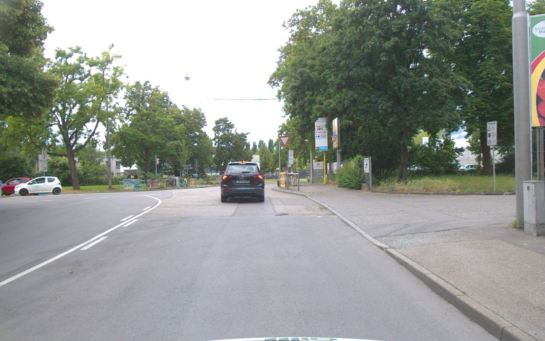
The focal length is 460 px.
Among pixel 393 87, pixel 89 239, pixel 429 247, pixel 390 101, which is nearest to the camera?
pixel 429 247

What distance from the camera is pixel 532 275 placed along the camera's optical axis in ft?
18.4

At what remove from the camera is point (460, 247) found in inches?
293

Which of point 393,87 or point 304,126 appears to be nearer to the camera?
point 393,87

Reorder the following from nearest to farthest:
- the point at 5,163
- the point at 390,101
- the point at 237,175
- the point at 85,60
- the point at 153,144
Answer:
1. the point at 237,175
2. the point at 390,101
3. the point at 85,60
4. the point at 153,144
5. the point at 5,163

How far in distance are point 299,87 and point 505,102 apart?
14.8 metres

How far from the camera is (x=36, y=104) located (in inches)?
818

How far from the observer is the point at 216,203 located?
60.5 ft

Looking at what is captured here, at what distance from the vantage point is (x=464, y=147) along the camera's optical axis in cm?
3643

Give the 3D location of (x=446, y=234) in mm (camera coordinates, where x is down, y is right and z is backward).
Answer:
(1254, 3352, -9084)

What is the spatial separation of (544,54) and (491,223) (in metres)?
15.7

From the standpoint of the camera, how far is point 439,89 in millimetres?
21208

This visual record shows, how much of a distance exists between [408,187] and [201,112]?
57748 millimetres

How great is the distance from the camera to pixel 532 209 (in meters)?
8.19

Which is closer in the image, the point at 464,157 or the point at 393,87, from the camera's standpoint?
the point at 393,87

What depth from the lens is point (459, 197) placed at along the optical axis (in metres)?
17.8

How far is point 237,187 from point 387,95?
29.9 feet

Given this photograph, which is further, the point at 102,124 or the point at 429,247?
the point at 102,124

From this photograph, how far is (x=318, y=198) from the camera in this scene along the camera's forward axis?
791 inches

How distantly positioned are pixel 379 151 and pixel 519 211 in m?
17.9

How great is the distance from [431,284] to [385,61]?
16755mm

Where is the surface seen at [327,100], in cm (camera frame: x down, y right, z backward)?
(-442, 352, -3177)

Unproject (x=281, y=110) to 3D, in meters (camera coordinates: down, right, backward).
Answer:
(-5.56, 0.44, -46.45)
